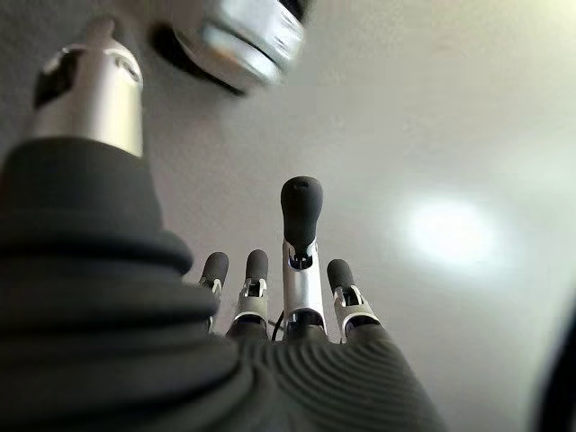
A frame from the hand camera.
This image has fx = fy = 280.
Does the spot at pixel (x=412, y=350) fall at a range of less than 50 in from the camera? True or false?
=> true
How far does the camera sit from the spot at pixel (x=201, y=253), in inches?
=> The spot at pixel (x=201, y=253) sits about 27.9 in away.
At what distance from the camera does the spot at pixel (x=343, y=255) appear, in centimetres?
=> Roughly 78.2 cm.
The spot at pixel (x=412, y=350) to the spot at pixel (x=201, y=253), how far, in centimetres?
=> That's roughly 80.2 cm.
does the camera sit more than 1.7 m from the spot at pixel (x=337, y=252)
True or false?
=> false
